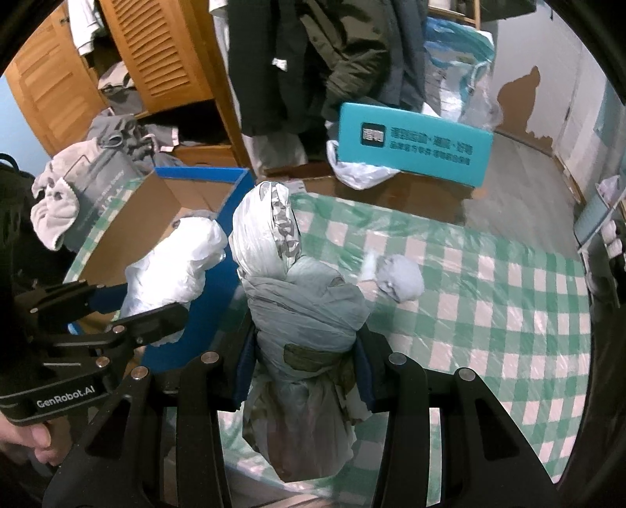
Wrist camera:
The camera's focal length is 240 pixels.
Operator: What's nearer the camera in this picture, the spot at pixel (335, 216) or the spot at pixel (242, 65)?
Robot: the spot at pixel (335, 216)
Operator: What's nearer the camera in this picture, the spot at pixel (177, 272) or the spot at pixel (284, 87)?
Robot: the spot at pixel (177, 272)
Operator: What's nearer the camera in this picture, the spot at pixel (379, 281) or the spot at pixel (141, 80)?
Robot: the spot at pixel (379, 281)
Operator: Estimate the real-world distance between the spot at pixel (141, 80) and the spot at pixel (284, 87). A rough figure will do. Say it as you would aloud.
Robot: sixty-three centimetres
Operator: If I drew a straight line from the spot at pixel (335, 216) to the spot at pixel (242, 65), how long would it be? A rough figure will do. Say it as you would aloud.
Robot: forty-six centimetres
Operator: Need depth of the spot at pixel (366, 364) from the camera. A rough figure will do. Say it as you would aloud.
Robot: eight centimetres
